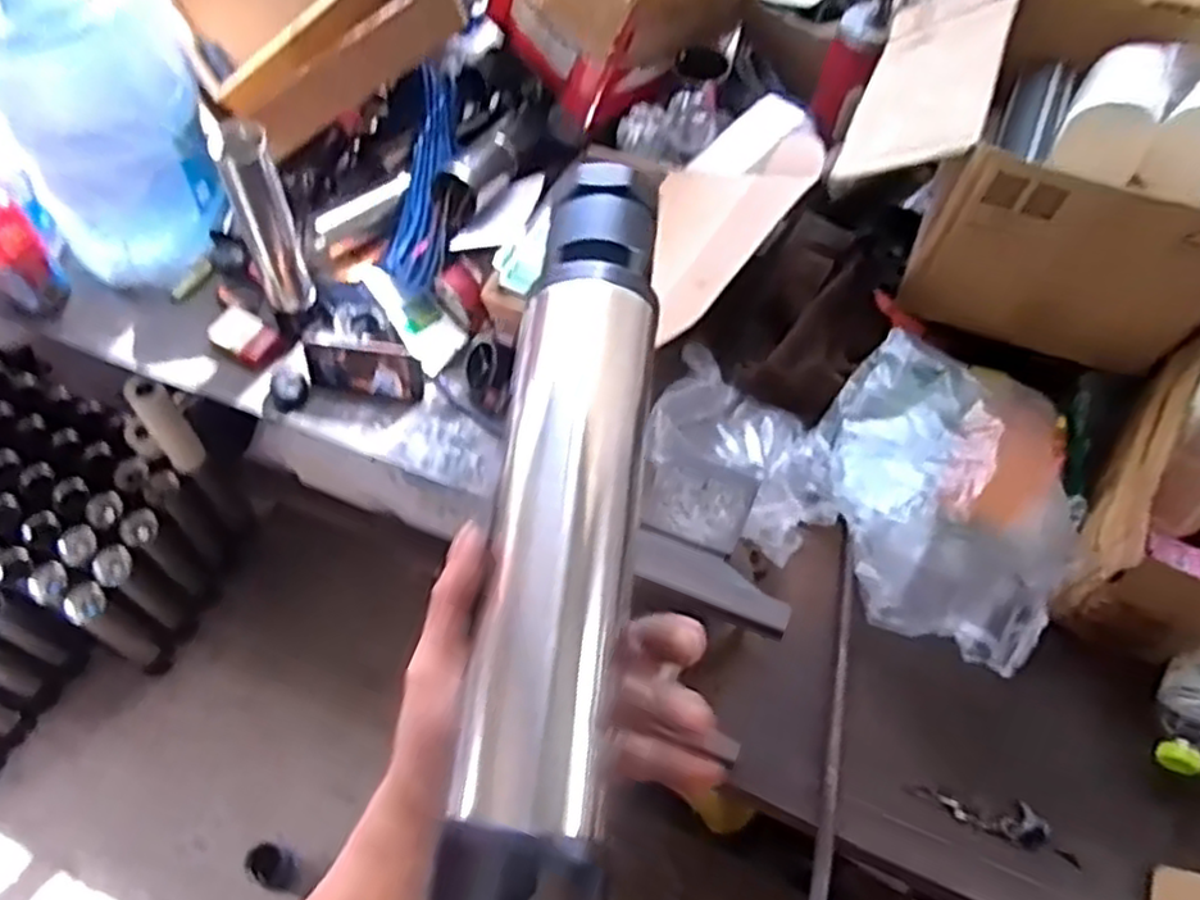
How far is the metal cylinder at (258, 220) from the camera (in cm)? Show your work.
Edge pixels: (231, 117), (298, 321)
True span ≈ 27.1 cm
Apparent span = √((298 - 231)² + (321 - 117)²) = 215 px
Focal length ≈ 830 px
Distance = focal length × true span / apparent span = 830 × 27.1 / 215 = 104.6 cm
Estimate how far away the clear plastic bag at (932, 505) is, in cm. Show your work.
Edge pixels: (817, 432), (1077, 545)
True span ≈ 27.3 cm
Apparent span = √((1077 - 817)² + (545 - 432)²) = 283 px
Distance = focal length × true span / apparent span = 830 × 27.3 / 283 = 80.1 cm
